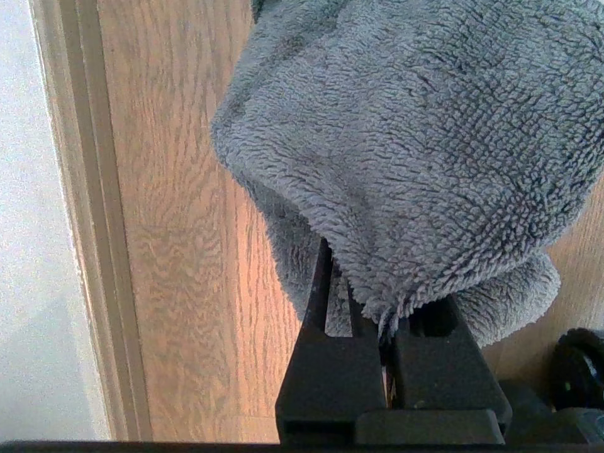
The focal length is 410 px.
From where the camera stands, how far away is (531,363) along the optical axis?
1.845 feet

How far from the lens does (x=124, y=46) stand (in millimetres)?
437

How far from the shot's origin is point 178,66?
17.36 inches

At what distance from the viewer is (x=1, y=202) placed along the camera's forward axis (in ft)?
1.26

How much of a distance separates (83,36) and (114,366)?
40.7 centimetres

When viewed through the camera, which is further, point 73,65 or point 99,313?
point 99,313

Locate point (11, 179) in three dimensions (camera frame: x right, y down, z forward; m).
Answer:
(-0.261, -0.042, 0.388)

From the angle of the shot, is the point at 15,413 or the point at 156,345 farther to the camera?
the point at 156,345

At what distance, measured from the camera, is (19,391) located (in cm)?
44.5

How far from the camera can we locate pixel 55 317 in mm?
468

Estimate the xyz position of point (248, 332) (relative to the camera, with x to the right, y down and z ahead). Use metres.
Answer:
(-0.074, 0.150, 0.582)

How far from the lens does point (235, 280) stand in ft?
1.80

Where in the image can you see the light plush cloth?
[429,145]

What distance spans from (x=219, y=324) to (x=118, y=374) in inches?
6.04

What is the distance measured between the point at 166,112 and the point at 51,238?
6.98 inches

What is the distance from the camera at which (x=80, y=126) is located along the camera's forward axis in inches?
17.35

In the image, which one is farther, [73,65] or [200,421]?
[200,421]
